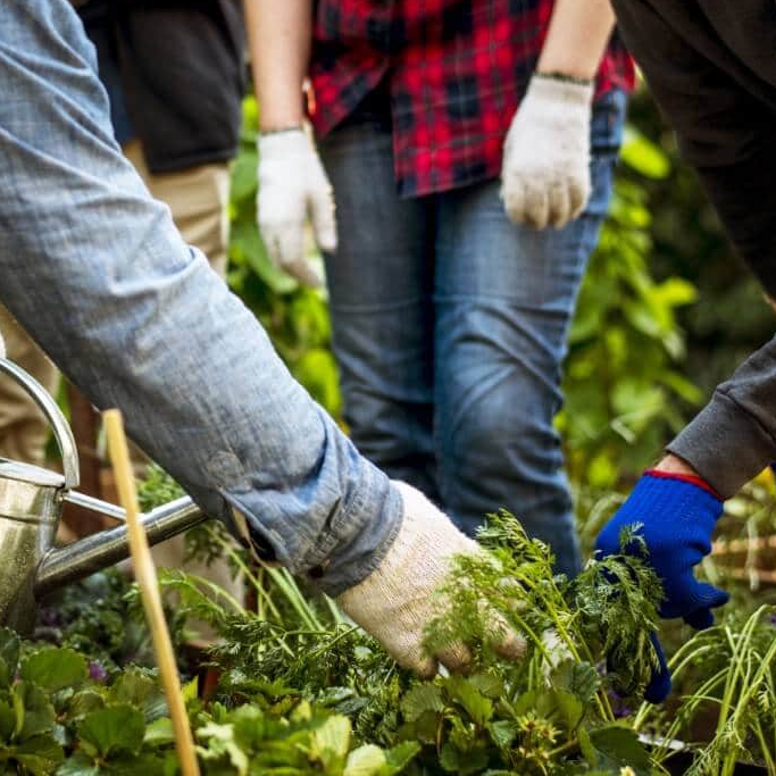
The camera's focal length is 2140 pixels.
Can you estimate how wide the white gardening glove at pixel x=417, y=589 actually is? 0.1 metres
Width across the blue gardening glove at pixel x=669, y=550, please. 0.1 metres
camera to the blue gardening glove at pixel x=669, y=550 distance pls 1.8 metres
